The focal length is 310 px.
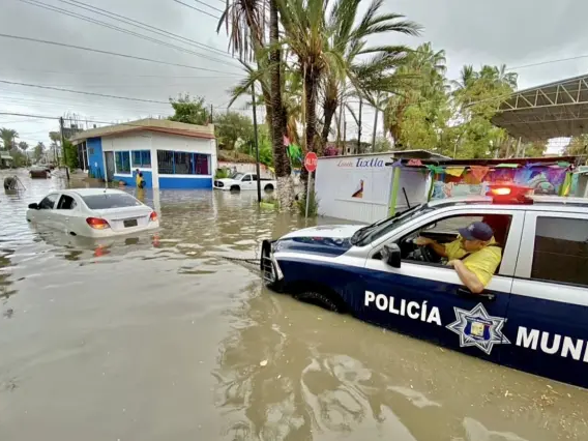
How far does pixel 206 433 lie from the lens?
7.26 feet

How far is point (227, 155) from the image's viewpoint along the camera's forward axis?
112 ft

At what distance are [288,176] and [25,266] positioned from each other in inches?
360

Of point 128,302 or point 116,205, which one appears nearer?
point 128,302

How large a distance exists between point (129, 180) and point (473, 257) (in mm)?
27312

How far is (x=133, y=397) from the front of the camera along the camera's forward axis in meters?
2.51

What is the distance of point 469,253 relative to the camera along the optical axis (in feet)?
9.96

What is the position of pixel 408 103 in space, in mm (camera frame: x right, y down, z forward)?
(7256, -7471, 19644)

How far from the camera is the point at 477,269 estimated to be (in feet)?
8.70

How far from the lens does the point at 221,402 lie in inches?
98.4

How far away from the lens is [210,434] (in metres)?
2.20

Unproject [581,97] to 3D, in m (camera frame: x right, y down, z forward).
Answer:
(16.67, -7.13, 18.06)

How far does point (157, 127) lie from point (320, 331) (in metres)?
23.2

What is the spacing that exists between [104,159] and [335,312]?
3045cm

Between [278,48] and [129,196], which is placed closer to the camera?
[129,196]

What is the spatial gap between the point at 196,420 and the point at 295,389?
0.83m

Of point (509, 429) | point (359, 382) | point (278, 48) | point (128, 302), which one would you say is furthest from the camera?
point (278, 48)

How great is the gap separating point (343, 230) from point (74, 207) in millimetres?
6825

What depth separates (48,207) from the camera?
8178 millimetres

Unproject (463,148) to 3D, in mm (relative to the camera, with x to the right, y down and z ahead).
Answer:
(9234, -3932, 16915)

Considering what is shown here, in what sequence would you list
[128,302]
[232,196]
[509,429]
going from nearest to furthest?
[509,429]
[128,302]
[232,196]

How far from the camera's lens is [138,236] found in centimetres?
780

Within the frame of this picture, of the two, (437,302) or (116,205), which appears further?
(116,205)
